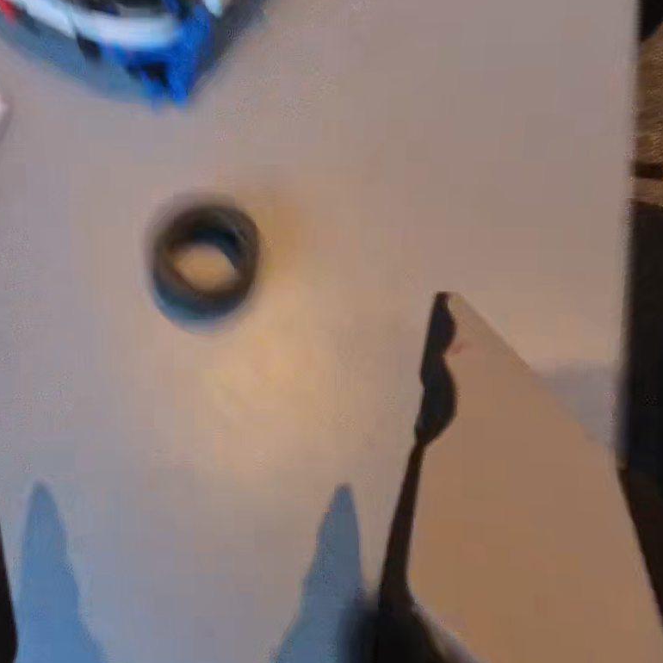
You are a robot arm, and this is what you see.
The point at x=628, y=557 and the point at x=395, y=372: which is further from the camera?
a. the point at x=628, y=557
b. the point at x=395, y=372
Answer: b
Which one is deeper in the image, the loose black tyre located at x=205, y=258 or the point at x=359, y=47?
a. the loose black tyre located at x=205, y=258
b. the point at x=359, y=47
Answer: b
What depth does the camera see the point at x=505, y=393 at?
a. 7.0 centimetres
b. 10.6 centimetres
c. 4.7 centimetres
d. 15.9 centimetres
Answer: b
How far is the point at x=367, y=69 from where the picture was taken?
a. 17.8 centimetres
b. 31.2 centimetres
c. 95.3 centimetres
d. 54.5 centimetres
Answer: b
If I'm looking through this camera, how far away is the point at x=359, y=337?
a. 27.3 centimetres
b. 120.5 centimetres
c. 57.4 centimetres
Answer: a
